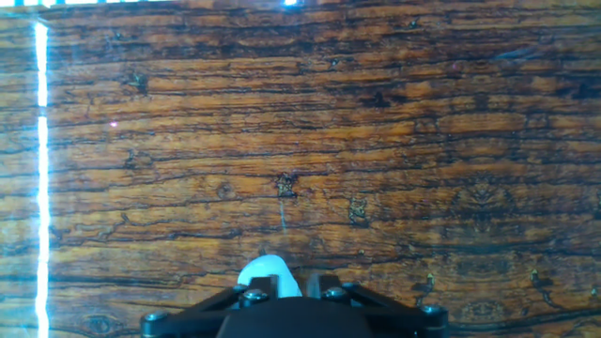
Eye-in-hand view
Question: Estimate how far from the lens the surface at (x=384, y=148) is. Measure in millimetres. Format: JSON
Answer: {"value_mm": 420}

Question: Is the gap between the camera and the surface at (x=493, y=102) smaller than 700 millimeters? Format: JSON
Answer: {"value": true}

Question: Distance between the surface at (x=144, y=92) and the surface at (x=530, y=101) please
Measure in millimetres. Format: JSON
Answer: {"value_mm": 377}

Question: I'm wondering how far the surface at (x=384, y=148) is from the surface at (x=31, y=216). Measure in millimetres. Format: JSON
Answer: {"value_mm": 358}

